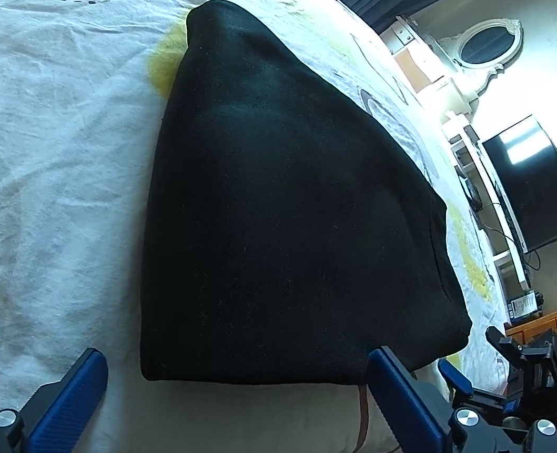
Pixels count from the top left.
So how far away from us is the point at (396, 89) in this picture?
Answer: 860 mm
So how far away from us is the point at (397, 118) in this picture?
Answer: 625 mm
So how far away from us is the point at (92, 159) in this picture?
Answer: 126 mm
